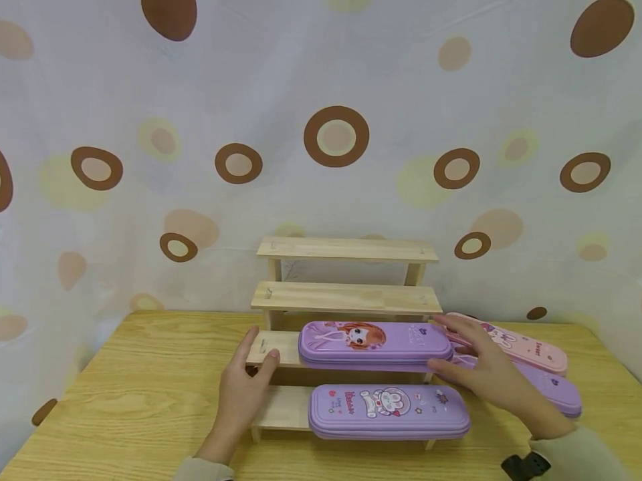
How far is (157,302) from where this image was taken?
71.9 centimetres

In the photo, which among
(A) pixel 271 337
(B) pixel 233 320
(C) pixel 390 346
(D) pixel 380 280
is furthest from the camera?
(B) pixel 233 320

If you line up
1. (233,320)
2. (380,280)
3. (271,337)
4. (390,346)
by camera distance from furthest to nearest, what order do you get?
(233,320) → (380,280) → (271,337) → (390,346)

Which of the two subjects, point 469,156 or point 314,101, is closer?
point 314,101

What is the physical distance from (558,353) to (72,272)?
854mm

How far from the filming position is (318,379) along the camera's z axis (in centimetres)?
54.9

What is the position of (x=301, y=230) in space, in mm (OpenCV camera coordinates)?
(-35, -20, 615)

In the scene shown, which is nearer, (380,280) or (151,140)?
(151,140)

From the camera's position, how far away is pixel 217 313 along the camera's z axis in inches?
29.14

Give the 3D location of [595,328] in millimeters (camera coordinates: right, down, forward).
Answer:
(605, 215, 729)

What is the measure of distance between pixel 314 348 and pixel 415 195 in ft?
1.107

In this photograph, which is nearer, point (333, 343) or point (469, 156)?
point (333, 343)

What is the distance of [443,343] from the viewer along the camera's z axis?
1.541 ft

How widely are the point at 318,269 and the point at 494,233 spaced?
1.152 feet

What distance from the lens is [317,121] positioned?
0.498 metres

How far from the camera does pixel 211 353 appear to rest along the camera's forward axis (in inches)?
24.82

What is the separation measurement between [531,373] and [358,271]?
341 millimetres

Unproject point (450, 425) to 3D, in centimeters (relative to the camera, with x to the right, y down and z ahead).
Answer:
(16.7, 26.6, 42.7)

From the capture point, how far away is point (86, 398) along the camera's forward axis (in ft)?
1.771

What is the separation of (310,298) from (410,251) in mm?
185

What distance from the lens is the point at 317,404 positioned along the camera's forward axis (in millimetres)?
450

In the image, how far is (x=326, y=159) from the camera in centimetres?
53.3

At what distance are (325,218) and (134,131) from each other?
13.16 inches
